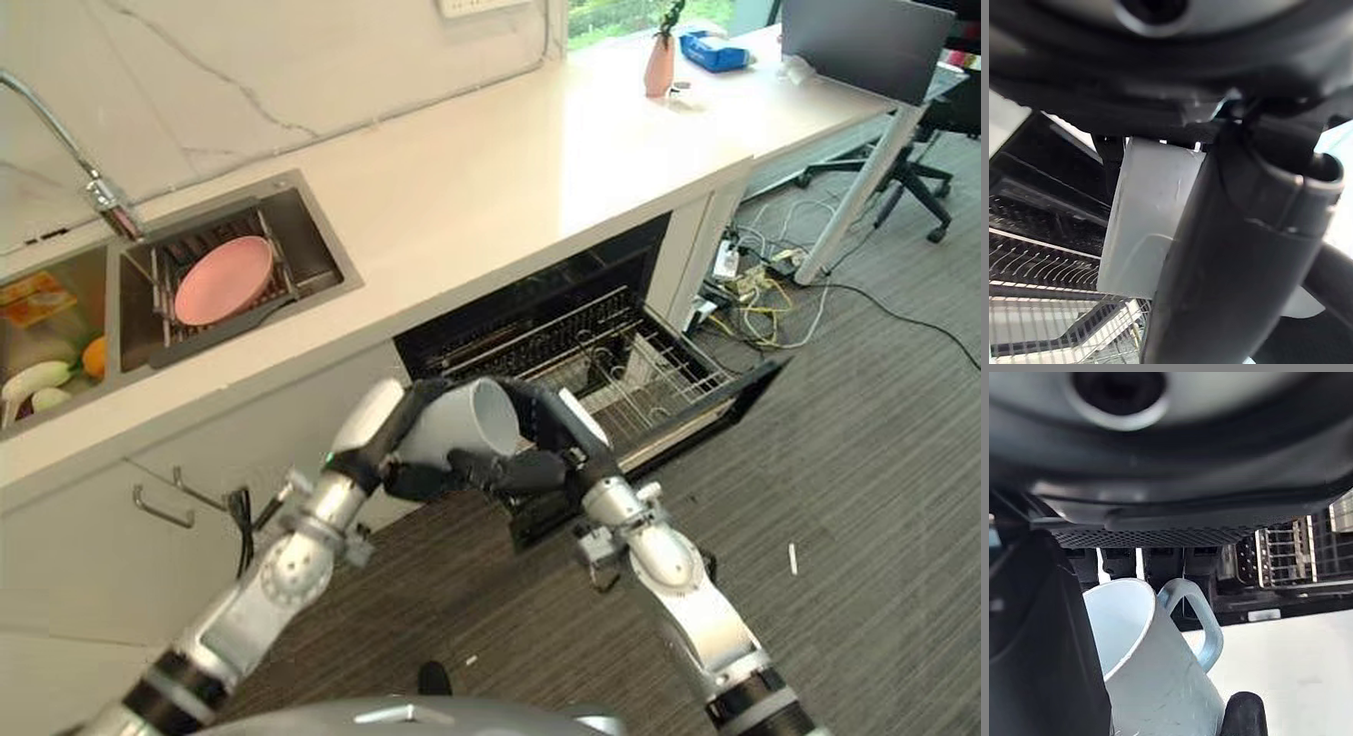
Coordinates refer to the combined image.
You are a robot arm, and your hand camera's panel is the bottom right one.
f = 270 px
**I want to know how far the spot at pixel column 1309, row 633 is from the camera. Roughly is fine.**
It's 44 centimetres away.

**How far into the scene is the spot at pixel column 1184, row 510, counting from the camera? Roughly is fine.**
Its depth is about 6 centimetres.

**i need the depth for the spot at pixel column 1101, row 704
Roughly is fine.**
That's 7 centimetres.

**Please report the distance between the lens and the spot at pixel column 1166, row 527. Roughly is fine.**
Somewhere near 7 centimetres.

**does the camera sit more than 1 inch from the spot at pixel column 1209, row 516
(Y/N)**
Y

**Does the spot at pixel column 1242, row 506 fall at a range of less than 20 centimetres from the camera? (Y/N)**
Y

